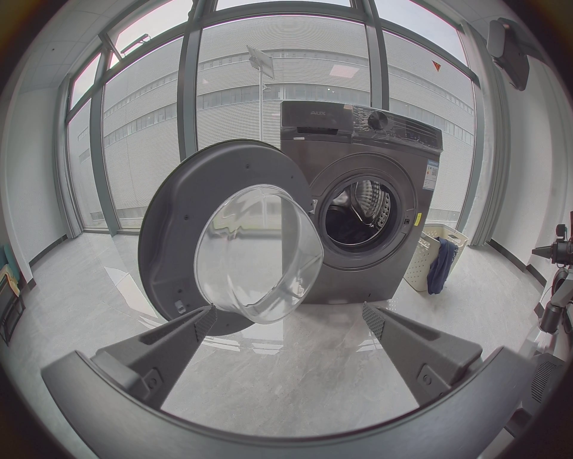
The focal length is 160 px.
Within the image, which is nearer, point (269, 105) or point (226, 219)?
point (226, 219)

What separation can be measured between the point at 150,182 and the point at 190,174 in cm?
155.0

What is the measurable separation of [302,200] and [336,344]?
586 millimetres

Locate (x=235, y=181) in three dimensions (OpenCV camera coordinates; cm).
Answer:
(-8.3, -7.7, 23.8)

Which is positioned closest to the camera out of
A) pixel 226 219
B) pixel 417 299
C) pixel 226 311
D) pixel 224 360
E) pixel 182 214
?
pixel 182 214

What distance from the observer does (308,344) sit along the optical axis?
0.54 m

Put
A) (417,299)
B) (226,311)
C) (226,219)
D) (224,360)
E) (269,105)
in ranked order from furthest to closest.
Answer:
(269,105)
(417,299)
(224,360)
(226,311)
(226,219)

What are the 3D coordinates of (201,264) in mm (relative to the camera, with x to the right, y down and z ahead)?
(-137, 58, 228)

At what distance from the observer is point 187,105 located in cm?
85.4

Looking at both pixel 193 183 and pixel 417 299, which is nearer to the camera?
pixel 193 183

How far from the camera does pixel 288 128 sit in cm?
39.8

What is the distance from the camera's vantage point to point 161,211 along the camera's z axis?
0.556 ft

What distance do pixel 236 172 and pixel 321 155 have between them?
300 millimetres

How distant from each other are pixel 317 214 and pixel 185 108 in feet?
4.11

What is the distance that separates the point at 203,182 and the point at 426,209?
0.72 meters

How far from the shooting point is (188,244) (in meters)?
0.20

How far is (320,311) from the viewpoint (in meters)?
0.69

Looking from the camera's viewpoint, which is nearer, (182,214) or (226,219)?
(182,214)

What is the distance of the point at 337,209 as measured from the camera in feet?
2.59

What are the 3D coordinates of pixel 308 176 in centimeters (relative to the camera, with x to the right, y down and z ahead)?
(6.8, -16.2, 46.4)

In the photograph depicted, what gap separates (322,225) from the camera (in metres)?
0.54

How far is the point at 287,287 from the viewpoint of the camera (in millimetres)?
401

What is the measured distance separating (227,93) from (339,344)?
5.649 ft
